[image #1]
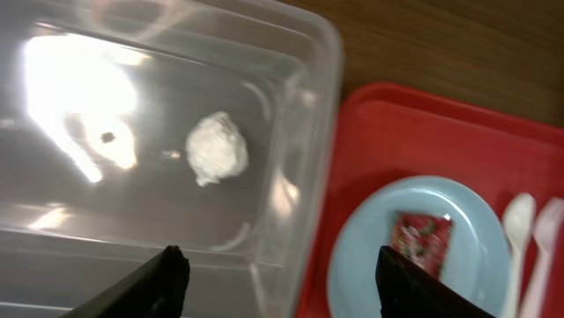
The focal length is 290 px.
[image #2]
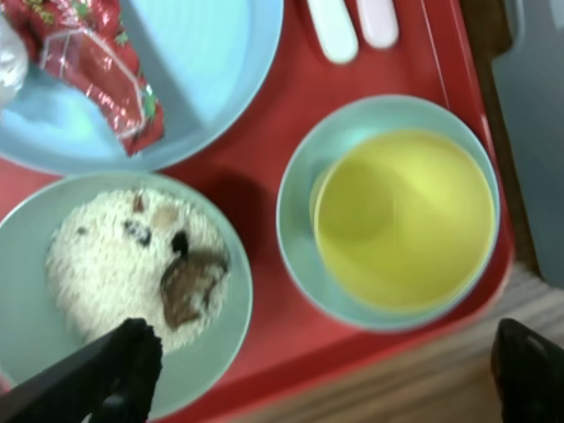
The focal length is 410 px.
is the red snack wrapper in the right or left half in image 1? Right
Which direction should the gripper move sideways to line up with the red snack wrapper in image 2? Left
